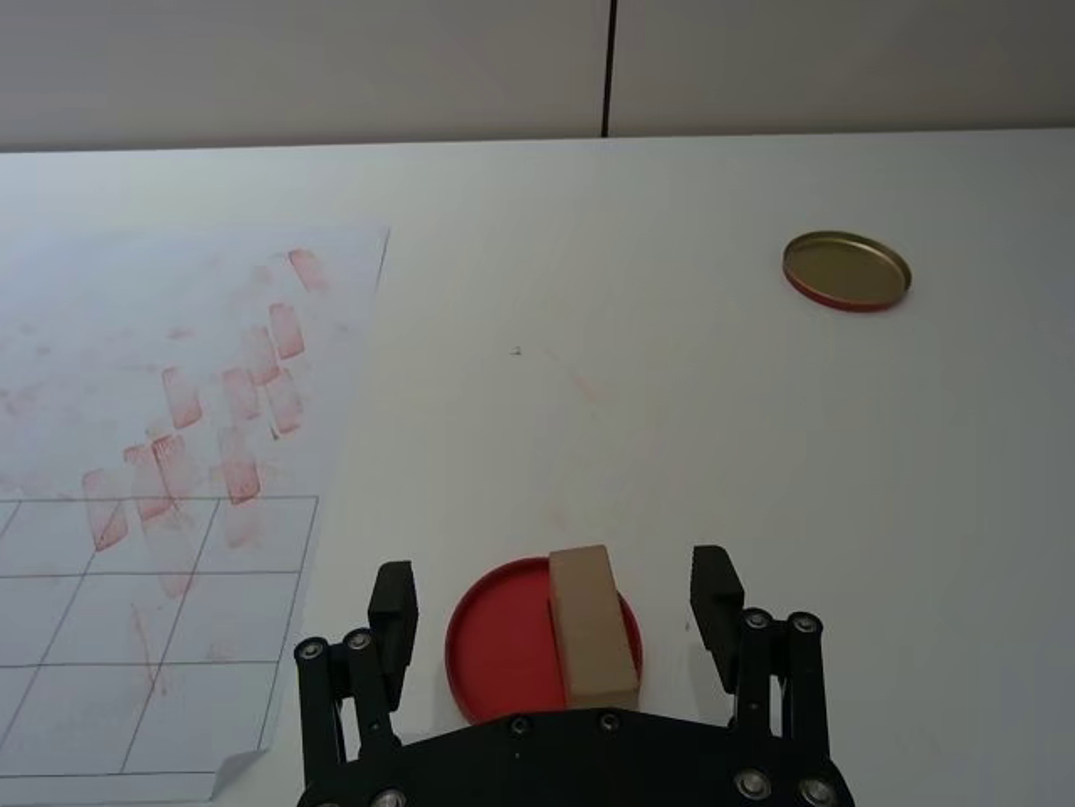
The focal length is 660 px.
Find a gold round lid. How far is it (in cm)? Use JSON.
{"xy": [844, 271], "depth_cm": 34.9}
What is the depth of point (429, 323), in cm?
32.7
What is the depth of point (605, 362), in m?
0.313
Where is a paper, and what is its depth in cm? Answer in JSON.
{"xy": [153, 456], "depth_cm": 27.8}
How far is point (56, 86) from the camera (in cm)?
41.1
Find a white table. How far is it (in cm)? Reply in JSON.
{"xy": [555, 253], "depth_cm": 36.0}
